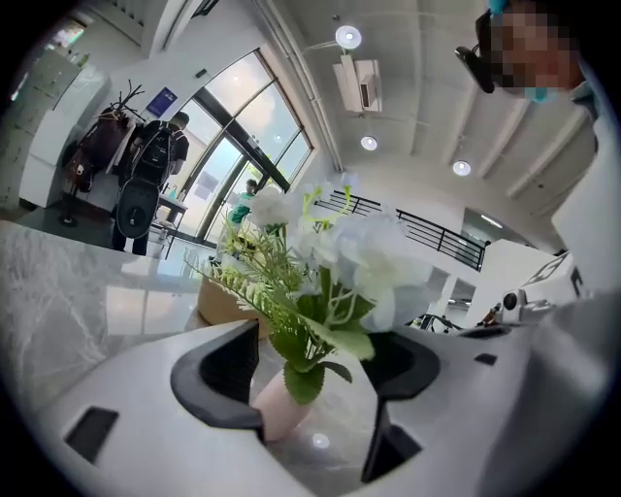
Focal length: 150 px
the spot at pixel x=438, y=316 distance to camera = 8.2 ft
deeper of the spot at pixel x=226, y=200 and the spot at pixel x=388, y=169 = The spot at pixel x=388, y=169
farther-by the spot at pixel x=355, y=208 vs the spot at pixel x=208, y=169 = 8.2 ft
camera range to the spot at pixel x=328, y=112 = 11.7 ft
